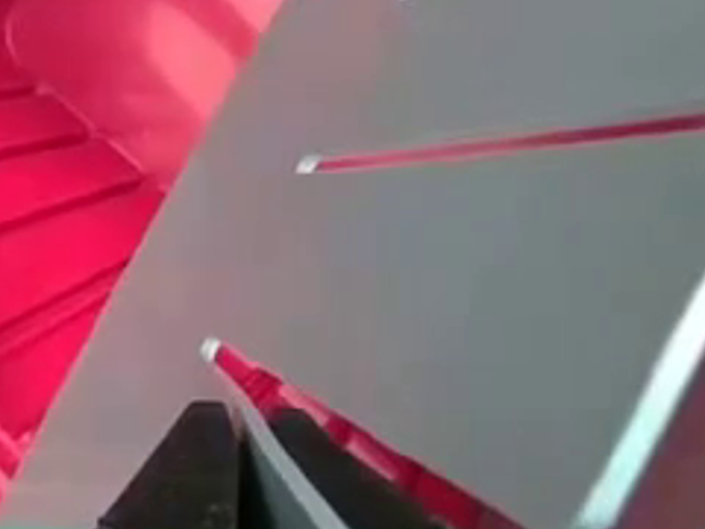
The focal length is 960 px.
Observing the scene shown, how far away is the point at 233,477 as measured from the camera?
0.087 meters

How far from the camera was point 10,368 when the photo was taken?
9.60 inches

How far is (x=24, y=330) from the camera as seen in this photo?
0.845 feet

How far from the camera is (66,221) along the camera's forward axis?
31.0 centimetres

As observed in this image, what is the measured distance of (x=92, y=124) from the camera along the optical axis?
367 mm

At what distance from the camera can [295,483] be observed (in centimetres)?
8.4

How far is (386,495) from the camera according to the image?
8.4 centimetres

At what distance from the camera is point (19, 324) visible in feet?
0.844
